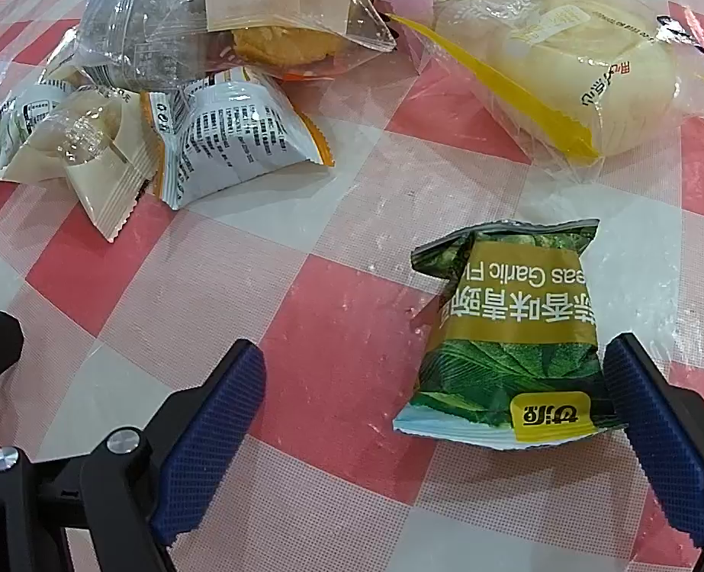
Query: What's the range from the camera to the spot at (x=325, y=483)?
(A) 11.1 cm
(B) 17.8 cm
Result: (A) 11.1 cm
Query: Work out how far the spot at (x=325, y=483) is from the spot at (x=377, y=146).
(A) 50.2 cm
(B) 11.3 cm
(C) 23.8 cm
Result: (B) 11.3 cm
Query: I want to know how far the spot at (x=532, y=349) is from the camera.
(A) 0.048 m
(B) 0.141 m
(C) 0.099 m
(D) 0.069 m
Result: (C) 0.099 m
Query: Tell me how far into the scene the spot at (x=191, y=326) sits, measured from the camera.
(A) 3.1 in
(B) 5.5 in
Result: (B) 5.5 in
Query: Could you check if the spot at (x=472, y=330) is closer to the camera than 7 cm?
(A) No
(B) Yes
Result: (A) No
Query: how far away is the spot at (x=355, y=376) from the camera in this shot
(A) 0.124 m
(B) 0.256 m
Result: (A) 0.124 m
